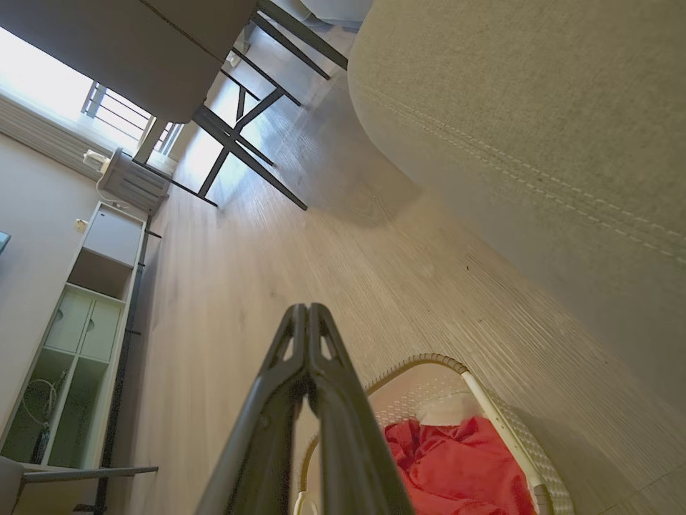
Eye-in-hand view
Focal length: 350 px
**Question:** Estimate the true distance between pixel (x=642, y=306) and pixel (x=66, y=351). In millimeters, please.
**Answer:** 2051 mm

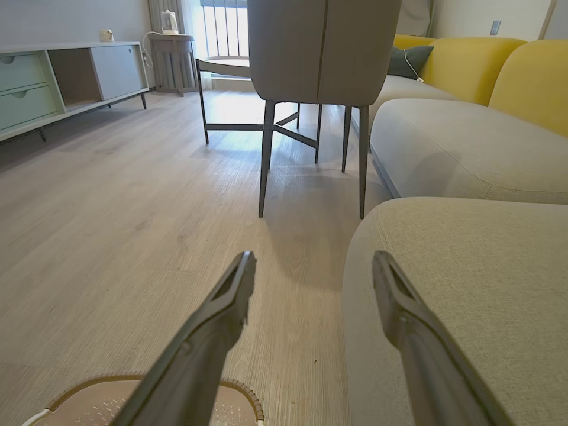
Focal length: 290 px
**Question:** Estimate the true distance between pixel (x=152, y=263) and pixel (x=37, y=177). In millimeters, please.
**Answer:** 1029 mm

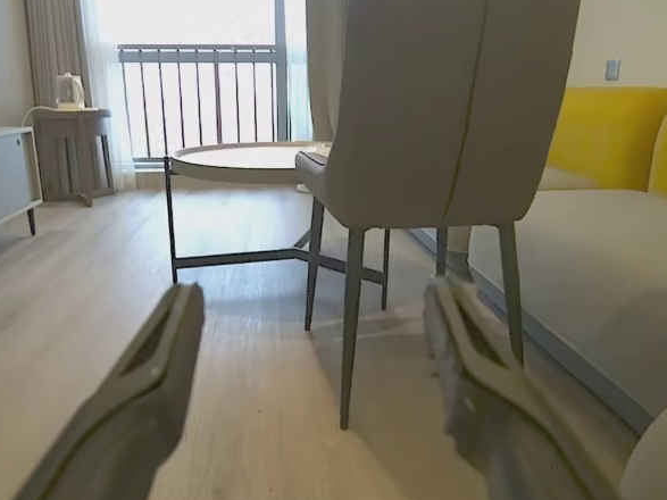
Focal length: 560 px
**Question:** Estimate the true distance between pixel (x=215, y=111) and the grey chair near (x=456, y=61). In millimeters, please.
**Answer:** 3445 mm

